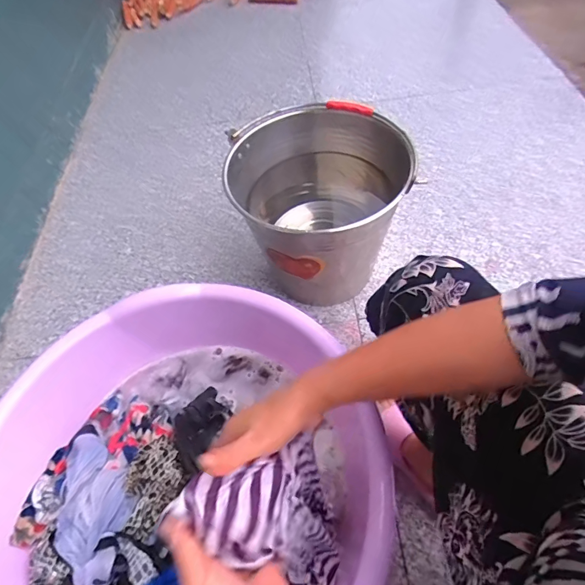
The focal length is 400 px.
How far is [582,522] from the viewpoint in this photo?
0.331 meters

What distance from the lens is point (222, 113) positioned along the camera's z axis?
127.8 centimetres

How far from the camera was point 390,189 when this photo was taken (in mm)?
830

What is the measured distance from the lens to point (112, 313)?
645 mm

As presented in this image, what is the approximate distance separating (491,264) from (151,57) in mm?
1463

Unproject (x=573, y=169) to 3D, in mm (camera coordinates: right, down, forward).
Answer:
(697, -305, 996)

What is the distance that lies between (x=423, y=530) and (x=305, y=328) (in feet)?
1.185

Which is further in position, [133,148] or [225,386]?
[133,148]

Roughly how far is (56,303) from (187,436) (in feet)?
1.751

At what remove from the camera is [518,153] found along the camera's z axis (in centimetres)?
104.8

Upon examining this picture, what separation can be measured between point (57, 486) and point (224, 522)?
1.473ft

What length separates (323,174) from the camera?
84.8 cm

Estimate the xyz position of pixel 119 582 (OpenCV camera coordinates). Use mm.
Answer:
(-224, 377, 523)

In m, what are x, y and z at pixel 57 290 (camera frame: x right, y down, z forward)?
(-0.553, -0.005, 0.948)

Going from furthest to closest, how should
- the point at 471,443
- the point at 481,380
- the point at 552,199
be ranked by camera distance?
the point at 552,199 > the point at 471,443 > the point at 481,380

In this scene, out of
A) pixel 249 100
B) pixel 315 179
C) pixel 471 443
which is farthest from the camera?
pixel 249 100

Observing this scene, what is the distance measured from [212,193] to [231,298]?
529 millimetres

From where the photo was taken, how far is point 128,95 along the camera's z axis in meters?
1.391

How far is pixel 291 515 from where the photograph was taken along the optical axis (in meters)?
0.373

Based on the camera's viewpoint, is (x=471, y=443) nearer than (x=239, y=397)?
Yes

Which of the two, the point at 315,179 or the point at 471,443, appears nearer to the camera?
the point at 471,443

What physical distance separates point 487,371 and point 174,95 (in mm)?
1407

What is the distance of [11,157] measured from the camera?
0.998 m
